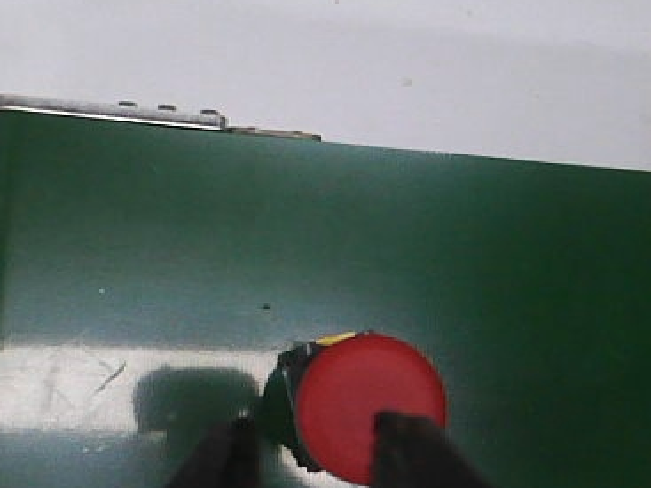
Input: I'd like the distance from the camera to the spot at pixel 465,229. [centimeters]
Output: 30 cm
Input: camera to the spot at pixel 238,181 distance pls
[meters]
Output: 0.30 m
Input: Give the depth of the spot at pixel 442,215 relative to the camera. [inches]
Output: 12 in
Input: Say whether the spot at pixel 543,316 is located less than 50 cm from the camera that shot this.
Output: Yes
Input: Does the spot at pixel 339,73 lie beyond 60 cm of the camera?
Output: No
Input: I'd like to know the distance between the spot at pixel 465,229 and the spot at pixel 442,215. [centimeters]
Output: 1 cm
